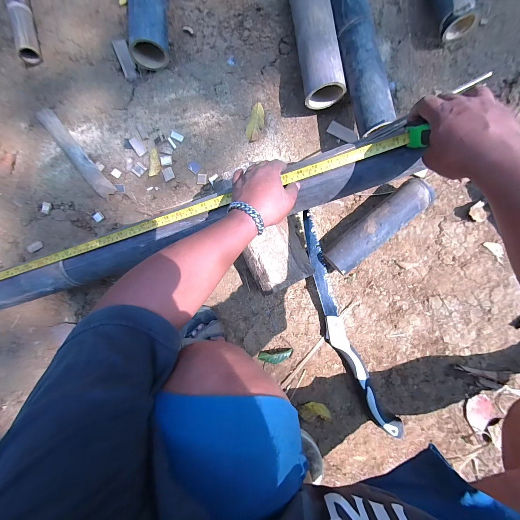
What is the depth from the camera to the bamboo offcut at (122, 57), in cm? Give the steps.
Edge pixels: (117, 39), (133, 80)
Real size parallel to the image plane ≈ 11.8 cm
Size in pixels = √((133 − 117)² + (80 − 39)²) = 44 px
Focal length ≈ 250 px
Distance = focal length × real size ÷ size in pixels = 250 × 11.8 ÷ 44 = 67.0 cm
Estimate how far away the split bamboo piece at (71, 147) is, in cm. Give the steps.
Edge pixels: (40, 110), (109, 195)
Real size parallel to the image plane ≈ 29.2 cm
Size in pixels = √((109 − 40)² + (195 − 110)²) = 109 px
Distance = focal length × real size ÷ size in pixels = 250 × 29.2 ÷ 109 = 67.0 cm
